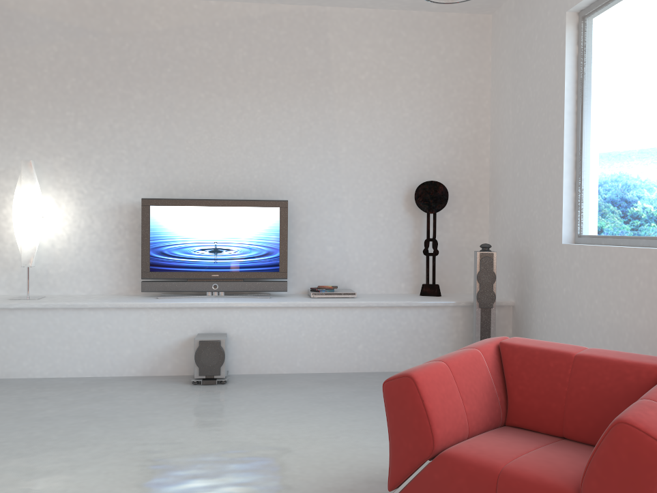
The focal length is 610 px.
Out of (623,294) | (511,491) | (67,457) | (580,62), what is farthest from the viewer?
(580,62)

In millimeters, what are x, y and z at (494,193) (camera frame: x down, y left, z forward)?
(-528, -1666, 6094)

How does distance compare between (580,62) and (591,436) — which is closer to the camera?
(591,436)

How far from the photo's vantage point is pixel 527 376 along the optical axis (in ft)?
9.59

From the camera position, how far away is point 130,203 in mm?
5795

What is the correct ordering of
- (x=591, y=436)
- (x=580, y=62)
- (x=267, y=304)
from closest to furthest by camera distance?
(x=591, y=436) < (x=580, y=62) < (x=267, y=304)

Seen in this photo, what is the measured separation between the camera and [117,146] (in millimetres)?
5764

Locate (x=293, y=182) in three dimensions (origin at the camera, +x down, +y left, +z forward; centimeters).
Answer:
(-63, 35, 598)

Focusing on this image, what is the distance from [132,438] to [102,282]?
2.43 meters

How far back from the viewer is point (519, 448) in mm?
2543

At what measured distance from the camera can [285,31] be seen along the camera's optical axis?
19.4 ft

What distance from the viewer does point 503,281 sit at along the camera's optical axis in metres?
5.85

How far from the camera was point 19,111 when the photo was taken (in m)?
5.65

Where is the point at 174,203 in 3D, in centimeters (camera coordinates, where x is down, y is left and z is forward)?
(-40, 143, 561)

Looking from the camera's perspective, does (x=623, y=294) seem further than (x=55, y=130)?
No

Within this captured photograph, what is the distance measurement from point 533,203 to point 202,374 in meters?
3.16

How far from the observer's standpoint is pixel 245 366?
538 centimetres

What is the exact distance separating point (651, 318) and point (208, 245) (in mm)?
3683

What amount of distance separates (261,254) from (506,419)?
128 inches

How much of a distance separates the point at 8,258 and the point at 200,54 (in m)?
2.67

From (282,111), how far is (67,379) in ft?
10.3

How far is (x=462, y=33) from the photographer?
6.14 metres
